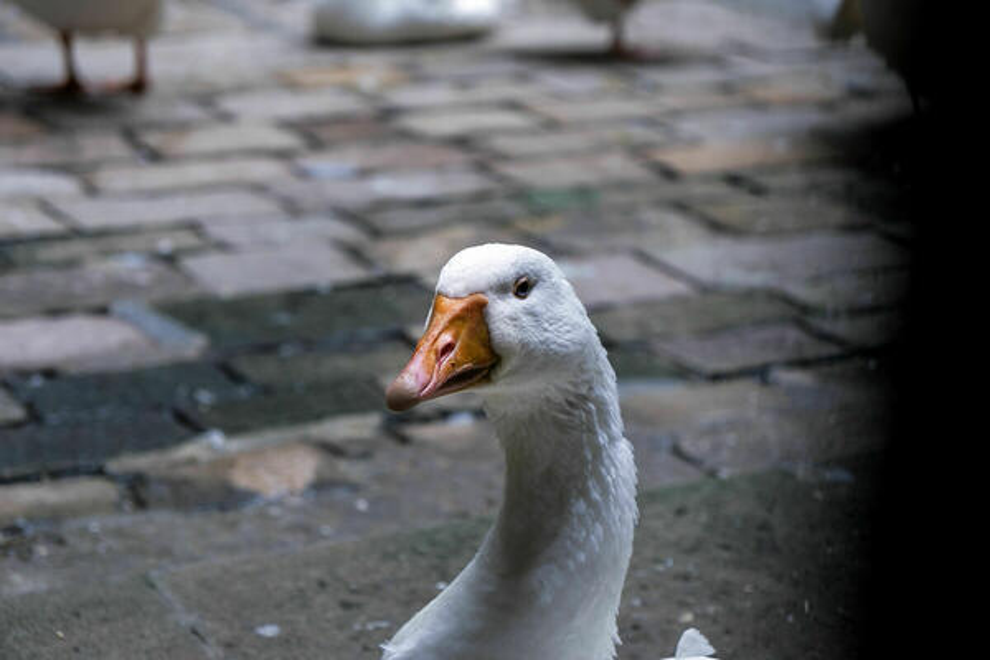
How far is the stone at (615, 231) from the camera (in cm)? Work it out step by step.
Opposite edges: (529, 233), (699, 223)
Real size ≈ 19.6 cm
Size in the image = sqrt((699 - 529)^2 + (233 - 223)^2) = 170 px
Focal length ≈ 2280 px
Distance = focal length * real size / size in the image = 2280 * 19.6 / 170 = 262.9 cm
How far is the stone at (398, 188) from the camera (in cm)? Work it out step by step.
Opposite edges: (284, 197), (492, 182)
Real size ≈ 25.3 cm
Size in the image = sqrt((492 - 284)^2 + (197 - 182)^2) = 209 px
Distance = focal length * real size / size in the image = 2280 * 25.3 / 209 = 276.0 cm
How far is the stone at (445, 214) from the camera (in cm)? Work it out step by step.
Opposite edges: (369, 223), (524, 208)
Real size ≈ 18.1 cm
Size in the image = sqrt((524 - 369)^2 + (223 - 208)^2) = 156 px
Distance = focal length * real size / size in the image = 2280 * 18.1 / 156 = 264.5 cm
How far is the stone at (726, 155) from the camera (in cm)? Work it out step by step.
Opposite edges: (653, 163), (818, 146)
Real size ≈ 21.6 cm
Size in the image = sqrt((818 - 653)^2 + (163 - 146)^2) = 166 px
Distance = focal length * real size / size in the image = 2280 * 21.6 / 166 = 296.7 cm
